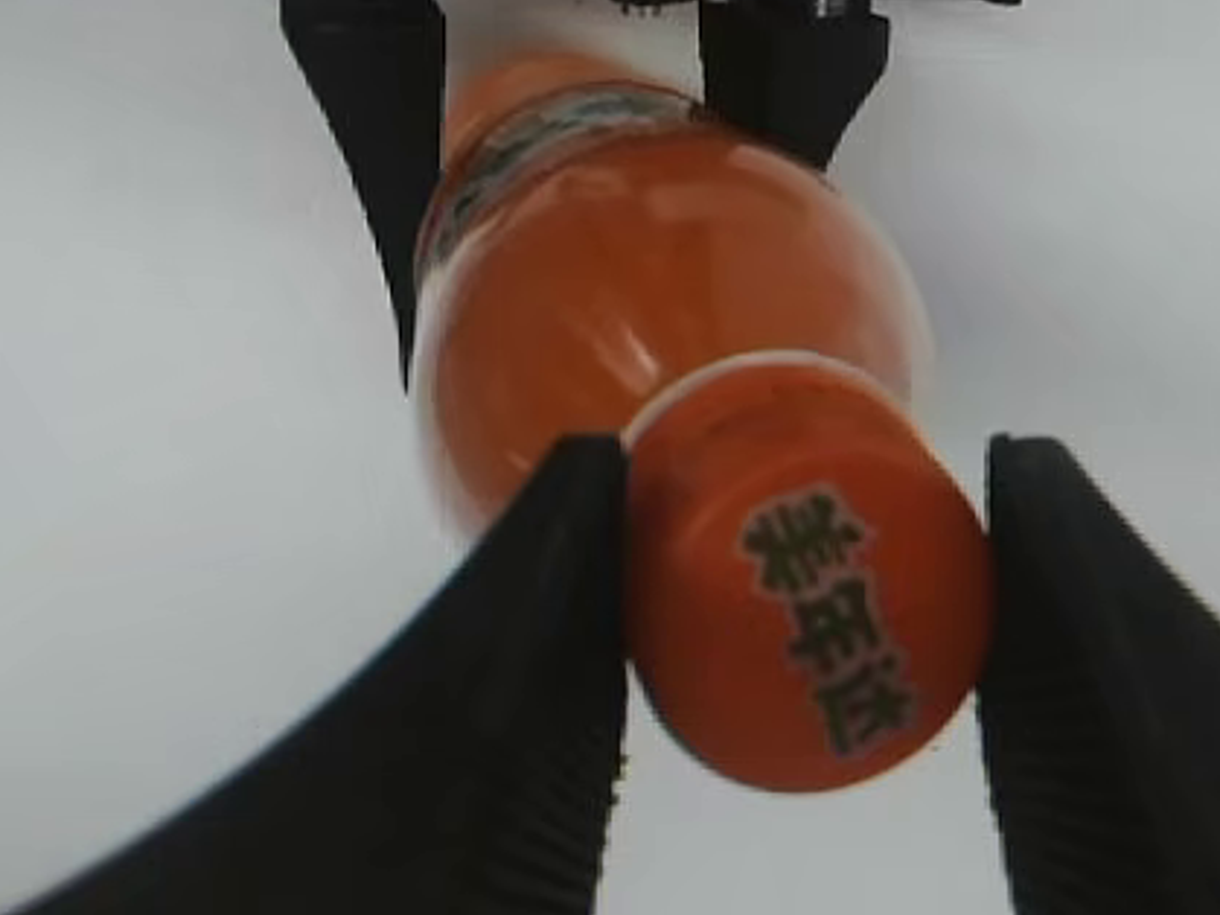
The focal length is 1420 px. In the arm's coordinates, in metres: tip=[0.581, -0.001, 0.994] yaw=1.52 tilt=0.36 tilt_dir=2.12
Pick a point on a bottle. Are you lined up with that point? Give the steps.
Bottle: pixel (647, 295)
Where the gripper would land: (811, 554)
Error right in the picture ≈ -0.008 m
Error up in the picture ≈ 0.017 m
Picture right, in the arm's axes = (cos(yaw), sin(yaw)) = (cos(1.52), sin(1.52)) = (0.051, 0.999)
Picture up, in the arm's axes = (-sin(yaw), cos(yaw)) = (-0.999, 0.051)
Move = error right × picture right + error up × picture up = -0.008 × (0.051, 0.999) + 0.017 × (-0.999, 0.051) = (-0.017, -0.007) m
New position = tip + move = (0.581, -0.001) + (-0.017, -0.007) = (0.564, -0.008) m
Distance to move = √((-0.017)² + (-0.007)²) = 0.018 m
Lined up (within 0.02 m)? 0.018 < 0.02, so yes
